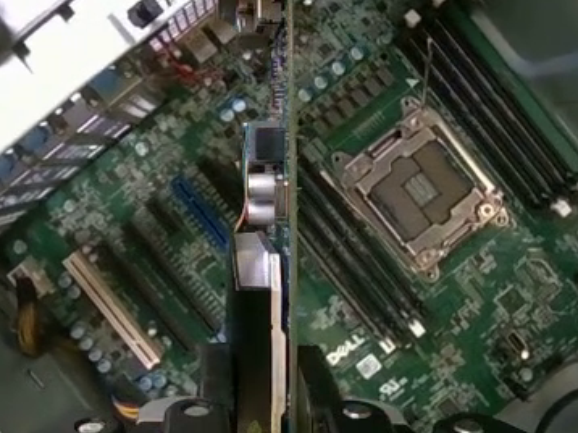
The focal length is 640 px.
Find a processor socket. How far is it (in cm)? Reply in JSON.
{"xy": [415, 184], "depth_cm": 39.7}
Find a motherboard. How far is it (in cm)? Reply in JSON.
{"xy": [465, 257], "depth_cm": 39.8}
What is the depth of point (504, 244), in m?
0.398
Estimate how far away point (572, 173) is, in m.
0.391
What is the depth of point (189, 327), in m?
0.402
